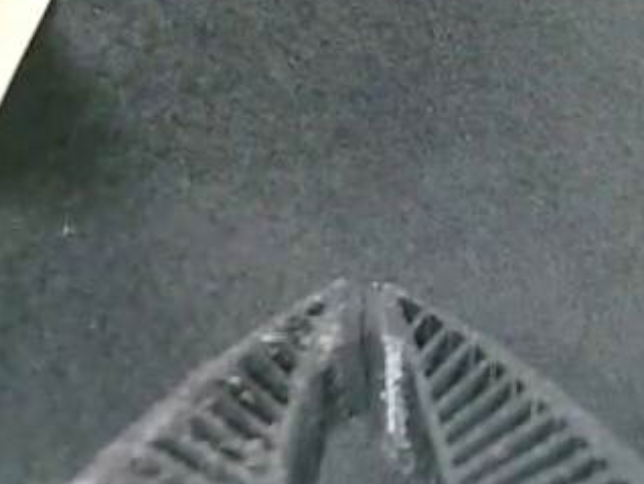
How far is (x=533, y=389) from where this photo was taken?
0.355 feet

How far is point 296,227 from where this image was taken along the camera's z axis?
0.222 m

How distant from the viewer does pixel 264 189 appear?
0.734 feet

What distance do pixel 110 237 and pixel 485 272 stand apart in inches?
3.45

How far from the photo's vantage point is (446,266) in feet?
0.737

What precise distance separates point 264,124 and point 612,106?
99mm

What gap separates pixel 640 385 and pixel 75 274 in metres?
0.135

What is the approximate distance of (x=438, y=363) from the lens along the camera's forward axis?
0.403ft

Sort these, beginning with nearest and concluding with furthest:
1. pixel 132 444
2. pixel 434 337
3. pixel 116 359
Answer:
pixel 132 444 < pixel 434 337 < pixel 116 359

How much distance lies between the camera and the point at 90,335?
0.675ft

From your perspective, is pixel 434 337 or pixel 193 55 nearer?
pixel 434 337

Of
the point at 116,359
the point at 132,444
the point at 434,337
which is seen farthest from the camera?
the point at 116,359

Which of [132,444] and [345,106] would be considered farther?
[345,106]

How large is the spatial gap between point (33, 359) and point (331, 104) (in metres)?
0.090

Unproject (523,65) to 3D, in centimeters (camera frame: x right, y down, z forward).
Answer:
(5.6, -5.0, 25.0)

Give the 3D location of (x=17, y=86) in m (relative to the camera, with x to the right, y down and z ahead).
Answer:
(-0.068, -0.036, 0.223)

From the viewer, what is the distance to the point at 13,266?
208mm

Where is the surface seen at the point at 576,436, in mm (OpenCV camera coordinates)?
(28, 22, 101)

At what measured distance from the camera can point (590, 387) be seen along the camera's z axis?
0.722ft

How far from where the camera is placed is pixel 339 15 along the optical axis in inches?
9.63

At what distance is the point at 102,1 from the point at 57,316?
7.9 cm

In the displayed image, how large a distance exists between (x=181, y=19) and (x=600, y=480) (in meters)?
0.175

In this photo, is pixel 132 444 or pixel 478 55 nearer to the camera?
pixel 132 444
